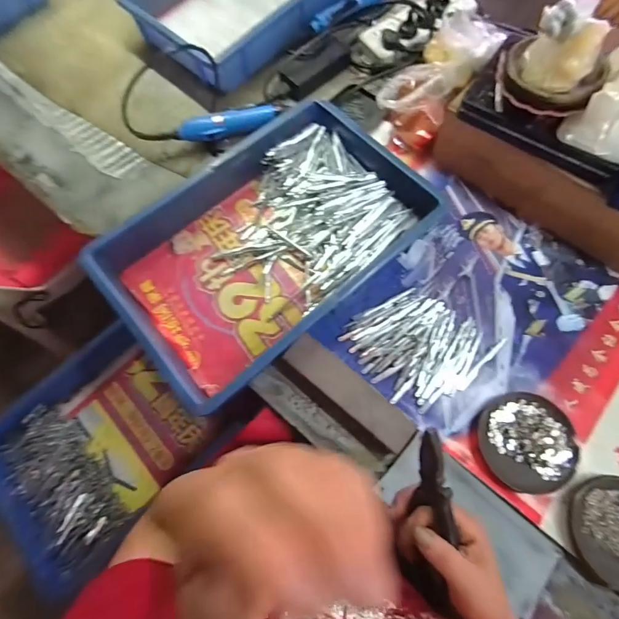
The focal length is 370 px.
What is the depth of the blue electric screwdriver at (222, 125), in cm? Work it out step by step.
Edges: (176, 132), (281, 111)
Physical size parallel to the image plane ≈ 18.4 cm
Size in pixels = √((281 - 176)² + (132 - 111)²) = 107 px
Distance from the camera = focal length × physical size / size in pixels = 370 × 18.4 / 107 = 63.6 cm
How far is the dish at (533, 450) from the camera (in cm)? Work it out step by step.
Edges: (477, 444), (578, 444)
Physical size parallel to the image plane ≈ 12.4 cm
Size in pixels = 578 - 477 = 101 px
Distance from the camera = focal length × physical size / size in pixels = 370 × 12.4 / 101 = 45.4 cm
